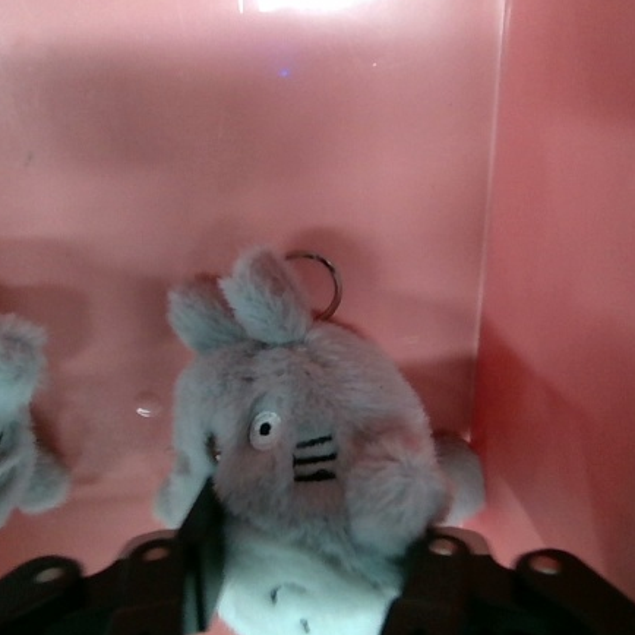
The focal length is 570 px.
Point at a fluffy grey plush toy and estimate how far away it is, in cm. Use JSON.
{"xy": [306, 426], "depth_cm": 13.0}
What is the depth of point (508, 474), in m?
0.165
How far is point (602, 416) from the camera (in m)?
0.113
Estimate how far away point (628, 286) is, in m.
0.101
